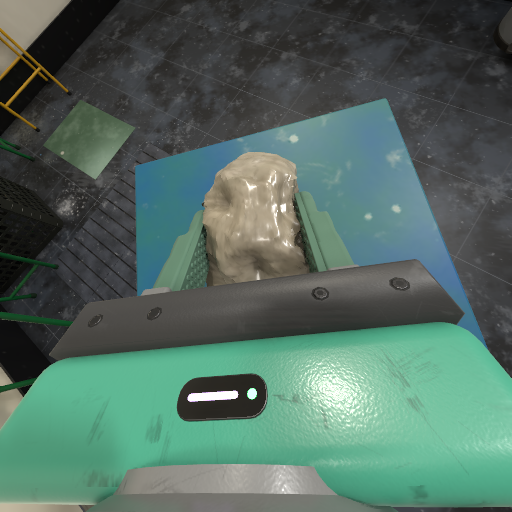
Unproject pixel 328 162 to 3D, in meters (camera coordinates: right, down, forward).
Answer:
(0.083, -0.107, 0.244)

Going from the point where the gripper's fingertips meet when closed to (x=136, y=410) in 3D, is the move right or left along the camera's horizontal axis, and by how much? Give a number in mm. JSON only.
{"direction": "left", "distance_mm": 24}

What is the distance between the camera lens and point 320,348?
0.048 m

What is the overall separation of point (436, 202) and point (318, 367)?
106.8 centimetres

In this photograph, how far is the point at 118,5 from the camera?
147.4 cm

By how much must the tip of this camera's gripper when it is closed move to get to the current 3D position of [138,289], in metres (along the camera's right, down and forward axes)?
(-0.134, 0.068, 0.098)

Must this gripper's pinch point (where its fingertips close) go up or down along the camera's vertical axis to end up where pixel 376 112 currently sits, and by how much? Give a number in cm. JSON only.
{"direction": "up", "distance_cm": 13.7}

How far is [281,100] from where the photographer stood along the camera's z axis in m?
1.062

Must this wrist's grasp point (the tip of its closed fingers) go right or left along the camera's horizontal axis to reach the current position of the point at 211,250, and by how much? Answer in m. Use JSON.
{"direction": "left", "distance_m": 0.024}

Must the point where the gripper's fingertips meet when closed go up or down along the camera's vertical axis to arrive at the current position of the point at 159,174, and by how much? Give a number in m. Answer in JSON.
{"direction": "up", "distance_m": 0.077}

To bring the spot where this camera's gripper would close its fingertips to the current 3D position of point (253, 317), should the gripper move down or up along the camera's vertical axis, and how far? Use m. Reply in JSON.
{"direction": "down", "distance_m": 0.046}

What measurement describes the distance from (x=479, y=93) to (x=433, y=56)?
0.893 ft

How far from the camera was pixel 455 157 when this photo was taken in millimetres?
856

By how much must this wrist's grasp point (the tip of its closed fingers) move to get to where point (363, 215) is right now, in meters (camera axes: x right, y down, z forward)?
(0.114, -0.013, 0.074)

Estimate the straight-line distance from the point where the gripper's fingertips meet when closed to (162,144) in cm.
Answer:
122.7

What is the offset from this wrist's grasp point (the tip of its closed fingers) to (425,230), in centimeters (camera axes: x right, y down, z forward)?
(16.8, 0.4, 6.0)

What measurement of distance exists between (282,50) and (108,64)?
43.26 inches

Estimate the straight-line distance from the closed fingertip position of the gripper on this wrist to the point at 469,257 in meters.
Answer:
0.986

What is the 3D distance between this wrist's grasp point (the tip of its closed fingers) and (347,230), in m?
0.122

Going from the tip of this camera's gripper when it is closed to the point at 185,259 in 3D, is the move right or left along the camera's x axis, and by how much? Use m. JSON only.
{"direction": "left", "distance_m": 0.034}
